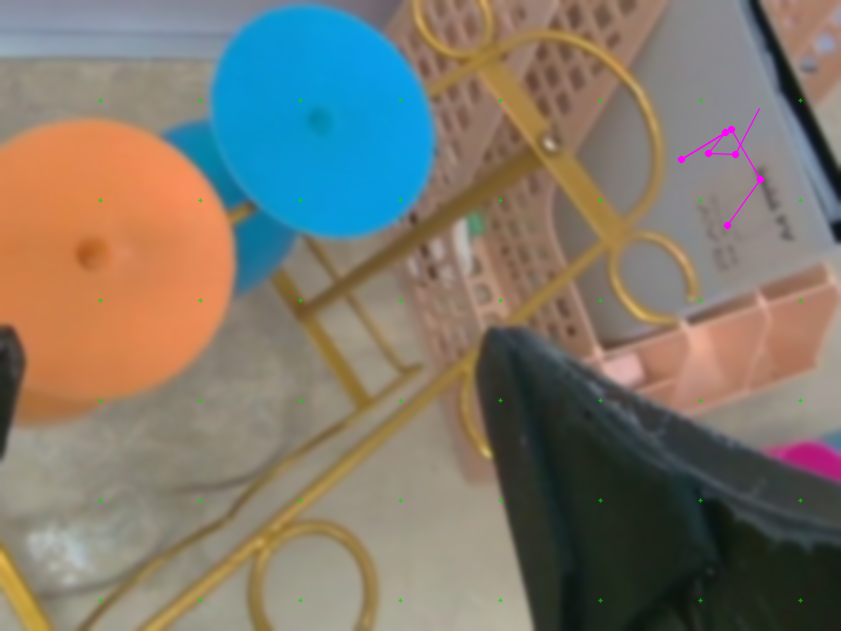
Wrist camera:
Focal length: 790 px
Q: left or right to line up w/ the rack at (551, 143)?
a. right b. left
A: a
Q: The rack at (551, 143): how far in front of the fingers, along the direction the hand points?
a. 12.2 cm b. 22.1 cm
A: a
